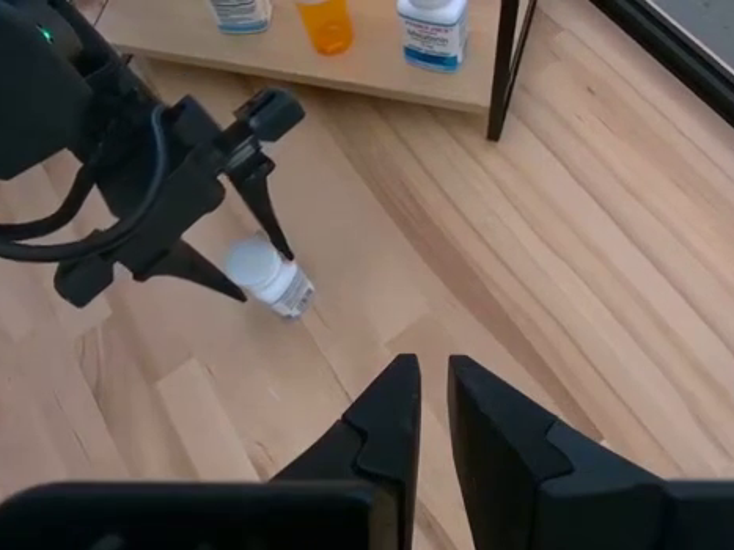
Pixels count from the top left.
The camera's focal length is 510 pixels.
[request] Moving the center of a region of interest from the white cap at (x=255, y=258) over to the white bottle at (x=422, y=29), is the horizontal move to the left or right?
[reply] right
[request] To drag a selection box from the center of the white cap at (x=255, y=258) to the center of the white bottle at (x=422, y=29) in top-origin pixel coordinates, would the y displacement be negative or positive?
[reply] negative
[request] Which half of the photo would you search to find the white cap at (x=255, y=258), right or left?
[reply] left
